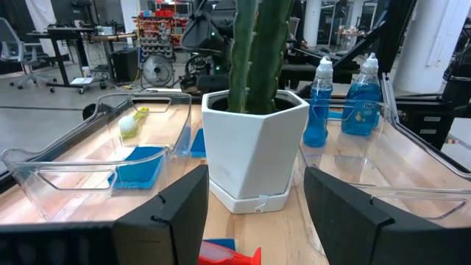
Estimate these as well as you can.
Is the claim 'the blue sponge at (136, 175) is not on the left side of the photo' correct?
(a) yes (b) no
b
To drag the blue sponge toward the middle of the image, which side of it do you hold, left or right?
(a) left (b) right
b
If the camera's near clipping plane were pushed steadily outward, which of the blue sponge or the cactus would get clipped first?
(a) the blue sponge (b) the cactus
b
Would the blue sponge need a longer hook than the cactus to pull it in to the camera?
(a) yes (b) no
a
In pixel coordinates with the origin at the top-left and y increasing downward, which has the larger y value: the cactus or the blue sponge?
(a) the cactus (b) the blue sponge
b
